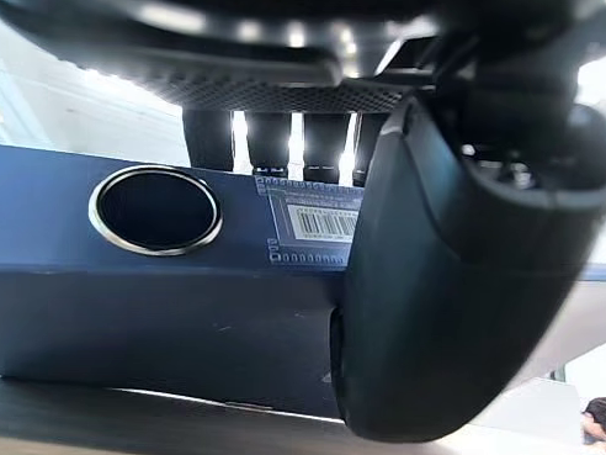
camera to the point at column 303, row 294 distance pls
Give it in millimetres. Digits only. 91
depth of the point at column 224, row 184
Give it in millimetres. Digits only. 98
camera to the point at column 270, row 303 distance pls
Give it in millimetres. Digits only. 93
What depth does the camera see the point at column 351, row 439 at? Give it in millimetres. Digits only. 142
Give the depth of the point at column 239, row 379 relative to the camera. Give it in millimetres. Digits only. 128
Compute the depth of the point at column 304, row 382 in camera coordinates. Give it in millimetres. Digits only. 130
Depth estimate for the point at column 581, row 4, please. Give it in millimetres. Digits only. 44
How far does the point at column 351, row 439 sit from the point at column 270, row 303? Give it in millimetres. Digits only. 82
